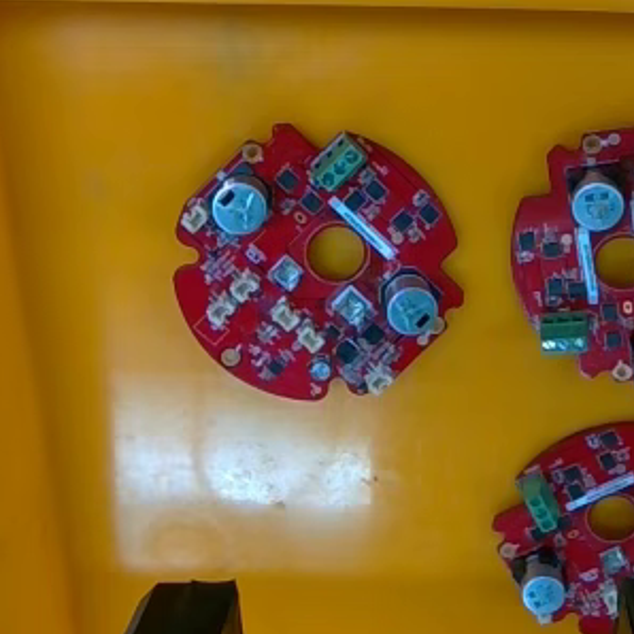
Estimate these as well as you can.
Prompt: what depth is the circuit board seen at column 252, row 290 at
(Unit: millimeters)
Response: 269 mm.

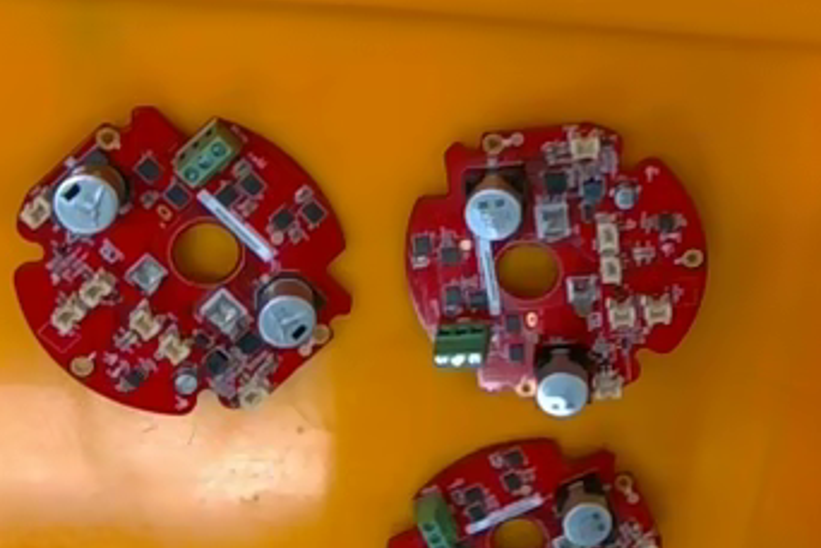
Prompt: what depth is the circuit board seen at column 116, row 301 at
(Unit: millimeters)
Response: 273 mm.

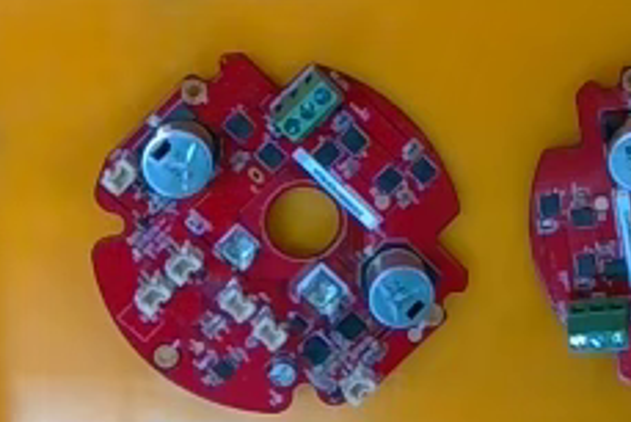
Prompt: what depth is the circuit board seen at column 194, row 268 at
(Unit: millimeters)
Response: 273 mm.

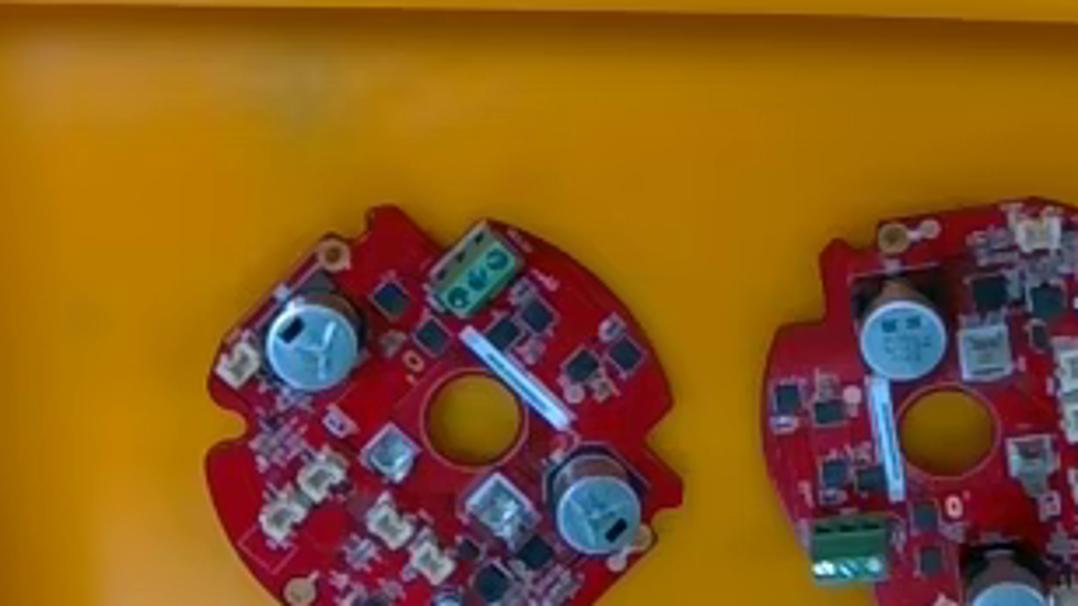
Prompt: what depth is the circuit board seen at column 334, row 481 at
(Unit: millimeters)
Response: 268 mm.

